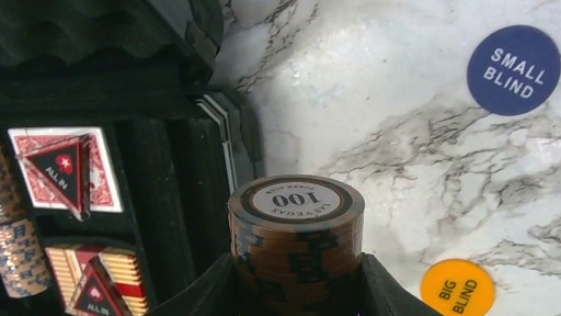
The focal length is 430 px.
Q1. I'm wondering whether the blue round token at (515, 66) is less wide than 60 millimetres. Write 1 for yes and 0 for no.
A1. 1

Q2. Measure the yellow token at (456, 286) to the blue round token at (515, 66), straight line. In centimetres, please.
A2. approximately 14.5 centimetres

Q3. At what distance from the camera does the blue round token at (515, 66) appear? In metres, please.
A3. approximately 0.233 metres

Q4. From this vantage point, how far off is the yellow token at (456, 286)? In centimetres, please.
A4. approximately 29.4 centimetres

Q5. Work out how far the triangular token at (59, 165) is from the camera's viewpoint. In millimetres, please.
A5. approximately 314 millimetres

